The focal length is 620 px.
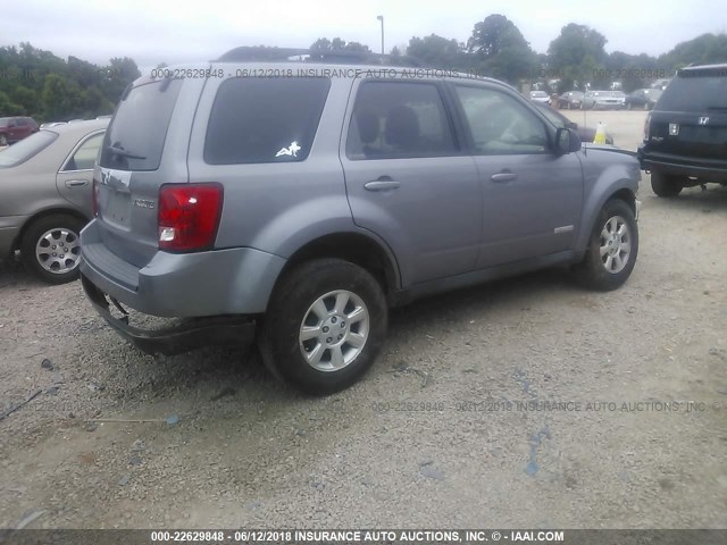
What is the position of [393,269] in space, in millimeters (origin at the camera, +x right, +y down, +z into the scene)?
(178, -17, 3689)

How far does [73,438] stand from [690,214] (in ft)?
24.6

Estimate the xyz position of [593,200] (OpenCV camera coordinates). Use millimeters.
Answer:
(1754, -550, 4746)

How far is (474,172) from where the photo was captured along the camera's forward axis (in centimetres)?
396

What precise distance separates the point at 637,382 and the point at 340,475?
6.16 ft

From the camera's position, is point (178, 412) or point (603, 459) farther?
point (178, 412)

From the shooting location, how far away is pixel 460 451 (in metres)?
3.00

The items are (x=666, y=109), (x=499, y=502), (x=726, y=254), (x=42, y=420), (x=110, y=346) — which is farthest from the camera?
(x=666, y=109)

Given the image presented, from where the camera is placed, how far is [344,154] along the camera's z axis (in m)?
3.41

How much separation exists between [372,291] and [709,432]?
1.87 meters

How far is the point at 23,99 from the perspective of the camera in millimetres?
33094

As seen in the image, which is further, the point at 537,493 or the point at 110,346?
the point at 110,346

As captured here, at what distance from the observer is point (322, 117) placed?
337 cm

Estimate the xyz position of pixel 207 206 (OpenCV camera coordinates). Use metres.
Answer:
(-0.73, -0.31, 2.92)

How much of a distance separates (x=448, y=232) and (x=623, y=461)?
1.64m

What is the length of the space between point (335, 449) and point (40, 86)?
3028cm

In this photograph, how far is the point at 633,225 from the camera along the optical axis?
5.16 metres

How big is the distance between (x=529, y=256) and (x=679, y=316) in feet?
4.01

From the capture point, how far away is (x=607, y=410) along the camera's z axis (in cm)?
332

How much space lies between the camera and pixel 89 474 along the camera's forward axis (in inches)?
115

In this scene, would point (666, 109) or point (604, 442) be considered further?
point (666, 109)

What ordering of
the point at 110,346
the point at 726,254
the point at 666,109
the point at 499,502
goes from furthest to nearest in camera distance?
the point at 666,109
the point at 726,254
the point at 110,346
the point at 499,502

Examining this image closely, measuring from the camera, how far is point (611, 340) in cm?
418
